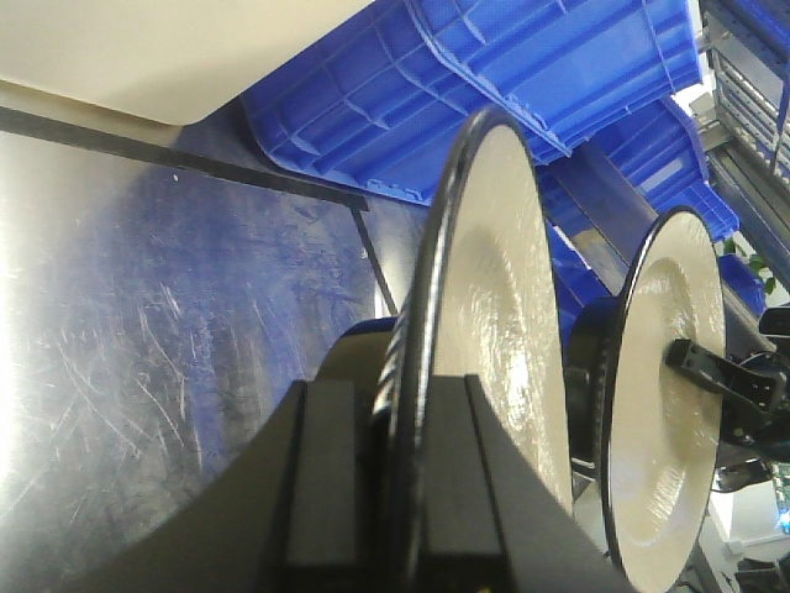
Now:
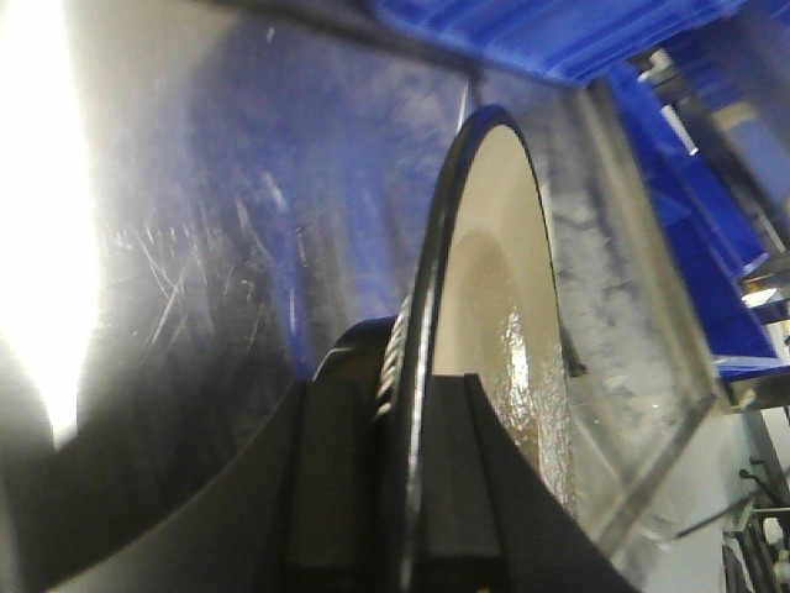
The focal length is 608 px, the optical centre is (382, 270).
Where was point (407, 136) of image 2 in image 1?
[294, 256]
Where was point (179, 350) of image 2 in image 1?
[85, 427]
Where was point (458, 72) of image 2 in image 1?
[340, 205]
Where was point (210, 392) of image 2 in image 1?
[108, 462]
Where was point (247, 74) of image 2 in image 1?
[154, 210]
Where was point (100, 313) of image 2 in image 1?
[20, 396]
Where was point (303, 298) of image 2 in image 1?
[193, 387]
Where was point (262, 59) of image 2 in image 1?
[167, 199]
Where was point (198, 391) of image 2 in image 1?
[97, 460]
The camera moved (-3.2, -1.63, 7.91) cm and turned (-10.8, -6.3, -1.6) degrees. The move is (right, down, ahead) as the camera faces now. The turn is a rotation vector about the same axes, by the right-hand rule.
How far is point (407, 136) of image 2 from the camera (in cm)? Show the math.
Match in image 1: (294, 256)
Lens distortion: small
With the camera's turn undone = (294, 256) rotated by (10.8, 6.3, 1.6) degrees = (362, 138)
Disparity in x = 362 - 407 = -45 px
Pixels from centre = 362 - 382 = -20 px
Depth = (focal length * move right - pixels from centre * move ahead) / disparity = (608 * (-3.2) - (-20) * 7.91) / (-45) = (-1945.6 - (-158.2)) / (-45) = -1787.4 / (-45) = 39.7 cm
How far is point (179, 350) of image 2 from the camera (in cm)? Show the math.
Match in image 1: (85, 427)
Lens distortion: small
With the camera's turn undone = (85, 427) rotated by (10.8, 6.3, 1.6) degrees = (169, 298)
Disparity in y = 298 - 350 = -52 px
Pixels from centre = 298 - 270 = 28 px
Depth = (focal length * move down - pixels from centre * move ahead) / disparity = (608 * (-1.63) - 28 * 7.91) / (-52) = (-991.04 - 221.48) / (-52) = -1212.52 / (-52) = 23.3 cm
